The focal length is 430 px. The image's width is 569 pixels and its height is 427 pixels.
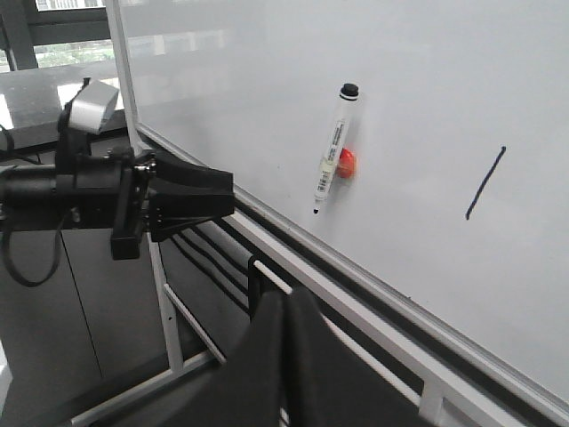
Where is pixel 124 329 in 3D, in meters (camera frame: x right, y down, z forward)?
(-0.423, 0.326, 1.139)

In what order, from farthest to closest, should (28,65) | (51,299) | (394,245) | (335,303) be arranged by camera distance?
(28,65), (51,299), (335,303), (394,245)

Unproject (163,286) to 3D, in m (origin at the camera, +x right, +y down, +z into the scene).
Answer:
(-0.309, 0.205, 1.083)

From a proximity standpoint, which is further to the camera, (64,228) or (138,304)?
(138,304)

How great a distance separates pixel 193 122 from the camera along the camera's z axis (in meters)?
0.644

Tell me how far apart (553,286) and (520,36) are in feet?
0.508

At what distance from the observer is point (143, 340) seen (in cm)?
118.7

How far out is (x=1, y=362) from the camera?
441mm

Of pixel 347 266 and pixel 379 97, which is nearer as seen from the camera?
pixel 379 97

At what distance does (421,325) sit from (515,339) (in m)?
0.079

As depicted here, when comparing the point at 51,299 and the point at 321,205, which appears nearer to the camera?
the point at 321,205

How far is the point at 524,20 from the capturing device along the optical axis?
24.4 centimetres

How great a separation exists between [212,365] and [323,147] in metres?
1.116

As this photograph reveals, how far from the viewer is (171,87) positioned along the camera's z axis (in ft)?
2.206

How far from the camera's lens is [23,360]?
1.019m

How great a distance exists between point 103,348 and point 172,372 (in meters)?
0.231

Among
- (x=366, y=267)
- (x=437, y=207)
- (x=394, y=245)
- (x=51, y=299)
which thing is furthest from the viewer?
(x=51, y=299)

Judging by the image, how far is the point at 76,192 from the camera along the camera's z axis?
0.340 meters

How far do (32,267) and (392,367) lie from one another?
80.5 centimetres

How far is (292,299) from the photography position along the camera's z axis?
10.3 centimetres

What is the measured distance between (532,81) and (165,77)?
551mm

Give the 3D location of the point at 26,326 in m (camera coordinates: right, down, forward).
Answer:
(-0.584, 0.274, 0.982)

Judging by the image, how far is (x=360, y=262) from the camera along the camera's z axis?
427mm
